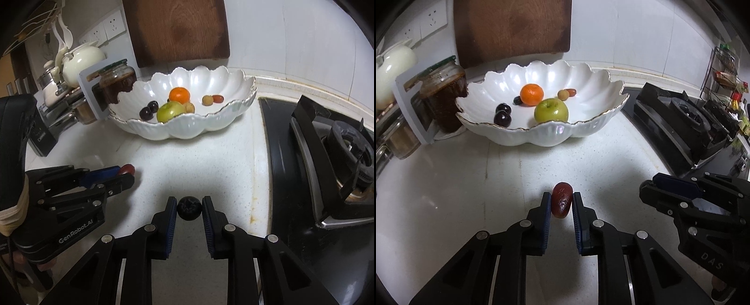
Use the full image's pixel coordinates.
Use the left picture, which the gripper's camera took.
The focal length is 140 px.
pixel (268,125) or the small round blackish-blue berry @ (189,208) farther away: pixel (268,125)
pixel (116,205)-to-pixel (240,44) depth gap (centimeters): 9
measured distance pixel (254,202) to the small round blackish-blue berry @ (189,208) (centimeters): 8
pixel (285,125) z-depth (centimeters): 22
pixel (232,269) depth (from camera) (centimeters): 5
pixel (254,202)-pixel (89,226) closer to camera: pixel (89,226)
